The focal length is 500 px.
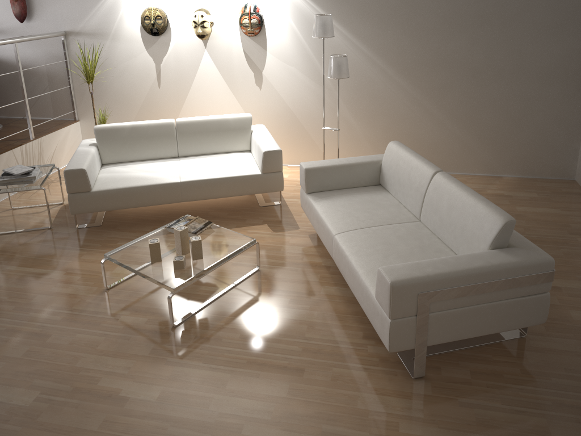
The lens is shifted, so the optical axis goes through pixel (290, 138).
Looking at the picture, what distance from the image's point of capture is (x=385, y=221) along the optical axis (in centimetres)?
331

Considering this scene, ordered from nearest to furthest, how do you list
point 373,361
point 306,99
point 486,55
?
1. point 373,361
2. point 486,55
3. point 306,99

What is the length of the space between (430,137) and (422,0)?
1.37 meters

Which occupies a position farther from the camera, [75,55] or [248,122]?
[75,55]

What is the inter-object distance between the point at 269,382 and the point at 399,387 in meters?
0.65

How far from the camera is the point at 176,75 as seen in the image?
18.1ft

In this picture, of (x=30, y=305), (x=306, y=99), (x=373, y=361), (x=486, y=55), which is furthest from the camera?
(x=306, y=99)

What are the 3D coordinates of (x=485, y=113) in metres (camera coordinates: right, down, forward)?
(1.95, -0.25, 4.95)

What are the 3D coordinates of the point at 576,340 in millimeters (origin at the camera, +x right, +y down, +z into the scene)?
(1576, 1117, 2742)

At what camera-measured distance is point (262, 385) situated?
2489 mm

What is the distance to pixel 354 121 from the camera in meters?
5.26

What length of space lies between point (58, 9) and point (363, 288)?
4767 mm

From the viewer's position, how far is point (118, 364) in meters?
2.66

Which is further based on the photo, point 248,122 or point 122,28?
point 122,28

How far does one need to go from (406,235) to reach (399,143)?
0.92 meters

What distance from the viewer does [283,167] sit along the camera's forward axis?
550 centimetres

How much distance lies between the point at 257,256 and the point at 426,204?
1.22 meters

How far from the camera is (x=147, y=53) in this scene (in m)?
5.53

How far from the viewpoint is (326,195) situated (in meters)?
3.76

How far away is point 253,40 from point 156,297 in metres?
2.92

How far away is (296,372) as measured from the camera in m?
2.57

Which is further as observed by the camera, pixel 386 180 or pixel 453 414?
pixel 386 180

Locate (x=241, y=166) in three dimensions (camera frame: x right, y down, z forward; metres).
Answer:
(-0.43, 0.25, 4.43)
